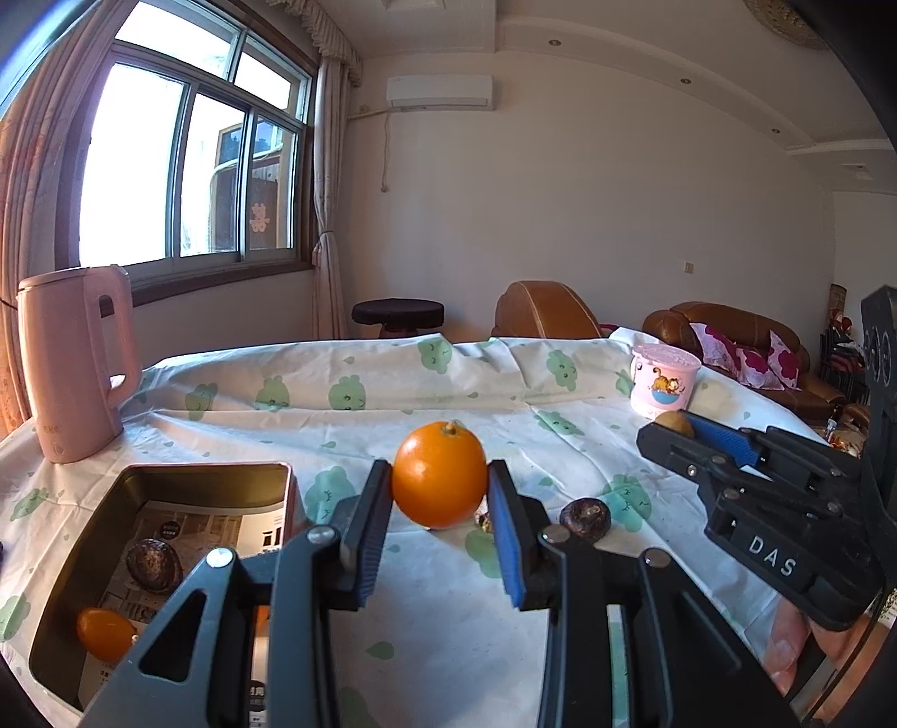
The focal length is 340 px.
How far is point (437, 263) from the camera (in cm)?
240.2
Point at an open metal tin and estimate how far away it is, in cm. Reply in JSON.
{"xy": [185, 476], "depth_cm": 19.5}
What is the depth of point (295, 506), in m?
0.189
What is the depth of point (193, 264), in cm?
115.8
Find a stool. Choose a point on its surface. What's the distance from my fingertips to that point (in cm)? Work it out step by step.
Where the fingertips would meet: pixel (438, 472), depth ≈ 13.1 cm
Stool: pixel (398, 313), depth ≈ 200.9 cm
Ahead = object depth - fingertip depth = 200.9 - 13.1 = 187.8 cm
Right of the fingertips ≈ -24.3 cm
Down from the fingertips ≈ -45.3 cm
Total distance = √(ahead² + right² + down²) = √(187.8² + (-24.3)² + (-45.3)²) = 194.7 cm
